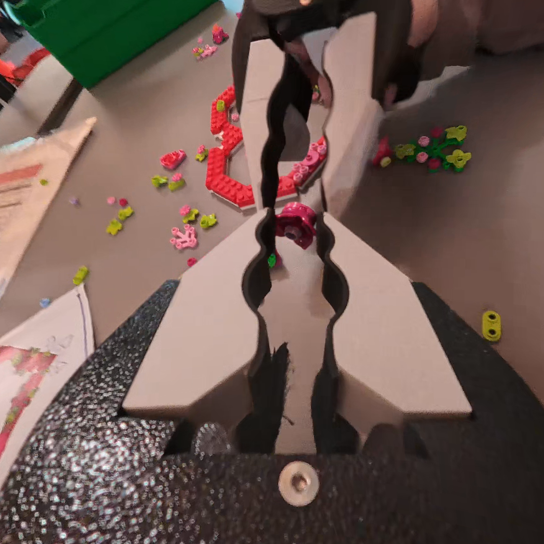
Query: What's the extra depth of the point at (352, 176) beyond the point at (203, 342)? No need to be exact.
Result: Close to 3 inches.
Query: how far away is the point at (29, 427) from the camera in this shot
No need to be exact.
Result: Maybe 9 inches.
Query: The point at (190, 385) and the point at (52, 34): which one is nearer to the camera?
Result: The point at (190, 385) is closer.
